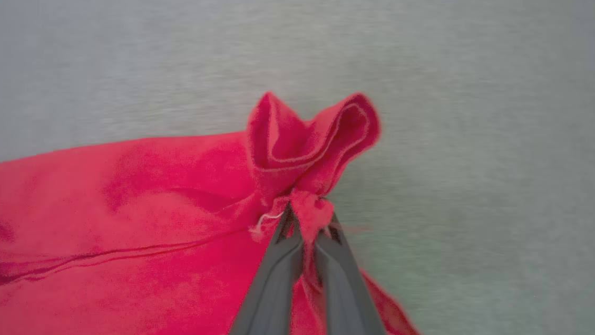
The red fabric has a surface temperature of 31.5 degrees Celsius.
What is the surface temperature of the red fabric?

31.5 degrees Celsius

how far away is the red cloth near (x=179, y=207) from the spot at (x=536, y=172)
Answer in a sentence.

The spot at (x=536, y=172) and the red cloth near (x=179, y=207) sit about 9.2 inches from each other.

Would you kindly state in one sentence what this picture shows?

The picture shows a dark two-fingered gripper pinching a bunched red cloth over a plain grey-green surface.

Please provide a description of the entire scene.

A bright red piece of fabric extends from the left side of the view over a plain grey-green surface. Two dark gripper fingers reach in from the bottom and meet at the fabric, which is bunched and folded at that point. Some loose threads are visible near the fingertips.

